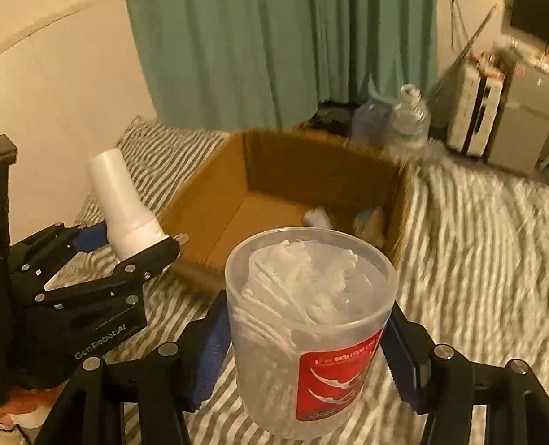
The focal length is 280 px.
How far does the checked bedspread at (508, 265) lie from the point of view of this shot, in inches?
Maybe 12.9 in.
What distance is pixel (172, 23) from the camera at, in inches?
31.9 in, roughly.
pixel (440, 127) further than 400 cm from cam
no
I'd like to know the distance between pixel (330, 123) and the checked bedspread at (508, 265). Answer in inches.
~67.4 in
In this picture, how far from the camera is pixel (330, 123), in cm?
About 185.4 cm.
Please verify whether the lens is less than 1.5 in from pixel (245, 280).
no
